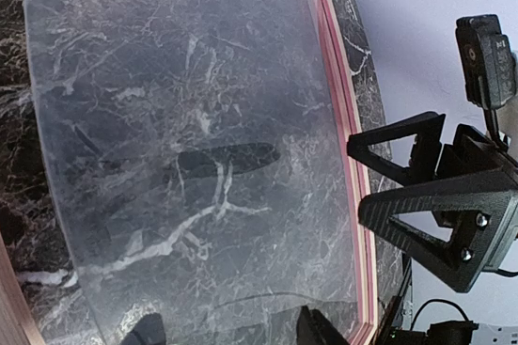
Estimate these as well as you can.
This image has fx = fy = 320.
The vertical component of the pane at (193, 159)'s offset from the gripper axis, in the wrist image, is 2 cm up.
In the gripper's forward direction, the gap from the tips to the pane at (193, 159) measures 9 cm.
Aligning the TCP with the pane at (193, 159) requires a shift to the left.
